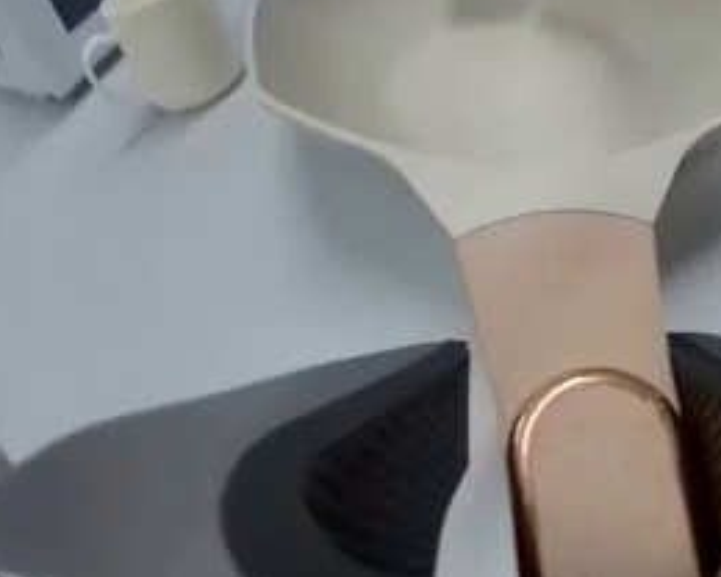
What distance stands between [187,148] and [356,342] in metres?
0.199

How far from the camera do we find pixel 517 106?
237 mm

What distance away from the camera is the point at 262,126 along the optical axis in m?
0.295

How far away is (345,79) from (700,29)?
0.244m

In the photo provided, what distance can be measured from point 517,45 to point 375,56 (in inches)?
4.24

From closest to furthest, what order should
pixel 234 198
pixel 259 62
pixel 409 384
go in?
1. pixel 409 384
2. pixel 259 62
3. pixel 234 198

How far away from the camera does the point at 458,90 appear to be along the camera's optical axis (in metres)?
0.256

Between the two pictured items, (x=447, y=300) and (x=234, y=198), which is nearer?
(x=447, y=300)

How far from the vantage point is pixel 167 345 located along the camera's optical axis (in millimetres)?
251

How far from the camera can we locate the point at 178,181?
299 millimetres

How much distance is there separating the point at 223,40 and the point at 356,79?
118 mm

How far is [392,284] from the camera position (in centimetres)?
22.0

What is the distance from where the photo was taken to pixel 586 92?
224mm

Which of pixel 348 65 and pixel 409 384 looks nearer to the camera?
pixel 409 384

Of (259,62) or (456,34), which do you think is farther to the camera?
(456,34)

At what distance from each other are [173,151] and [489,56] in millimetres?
245

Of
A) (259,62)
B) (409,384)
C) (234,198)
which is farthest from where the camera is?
(234,198)

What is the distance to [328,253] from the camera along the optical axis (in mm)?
239

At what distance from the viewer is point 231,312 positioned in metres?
0.246

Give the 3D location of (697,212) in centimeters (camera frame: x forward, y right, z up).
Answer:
(17.2, 17.4, 2.9)

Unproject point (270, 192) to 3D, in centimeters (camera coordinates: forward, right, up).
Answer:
(26.9, -5.7, 5.6)

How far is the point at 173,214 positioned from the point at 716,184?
33.8cm

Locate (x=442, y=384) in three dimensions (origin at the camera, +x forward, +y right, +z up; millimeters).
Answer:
(111, 19, -25)
